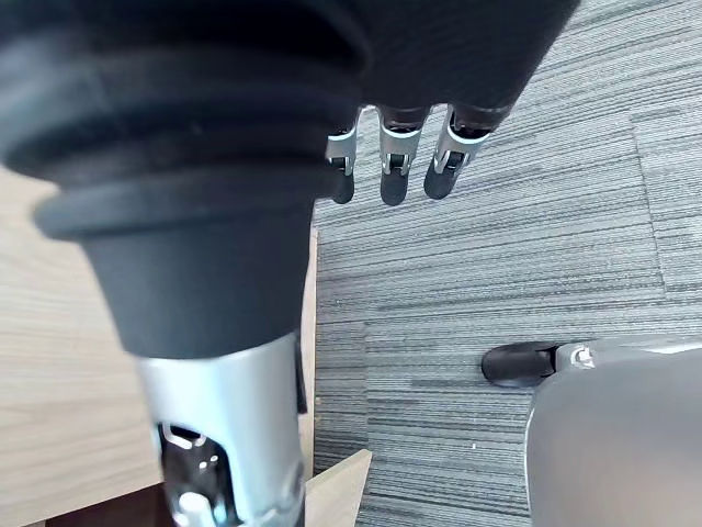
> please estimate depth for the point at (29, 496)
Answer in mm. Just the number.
257
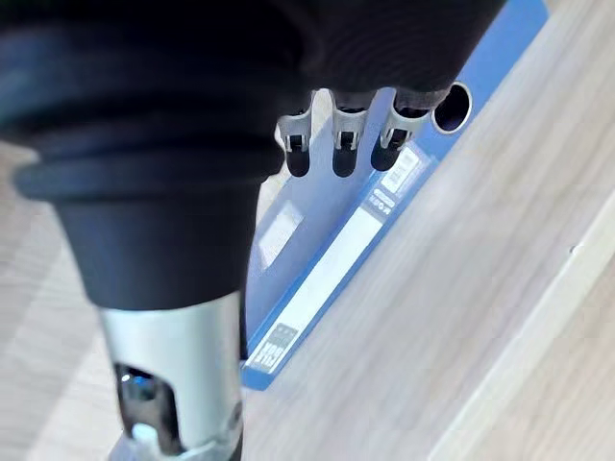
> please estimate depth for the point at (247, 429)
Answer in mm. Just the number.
264
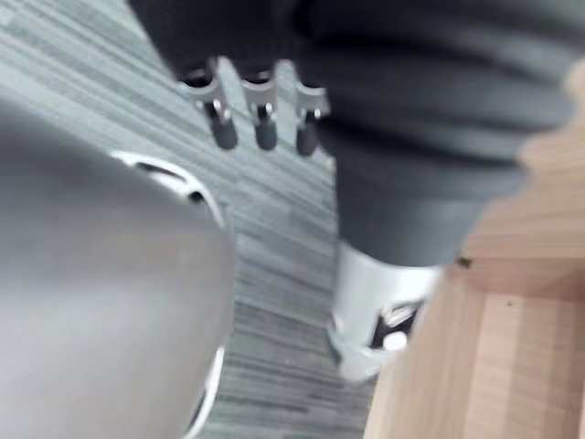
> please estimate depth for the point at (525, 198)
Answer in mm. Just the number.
477
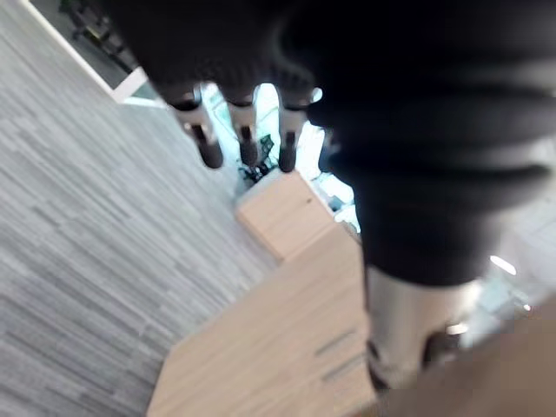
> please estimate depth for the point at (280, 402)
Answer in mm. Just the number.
500
